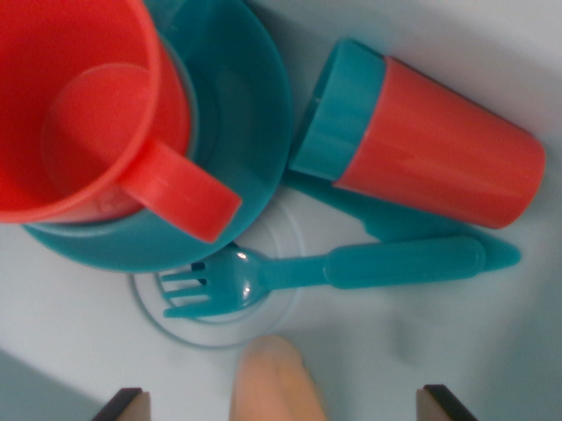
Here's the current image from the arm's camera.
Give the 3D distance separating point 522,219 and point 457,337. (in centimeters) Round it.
5 cm
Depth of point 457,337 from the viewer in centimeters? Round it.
19 cm
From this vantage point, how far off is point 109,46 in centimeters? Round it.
14 cm
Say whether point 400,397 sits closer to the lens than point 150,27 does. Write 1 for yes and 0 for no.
0
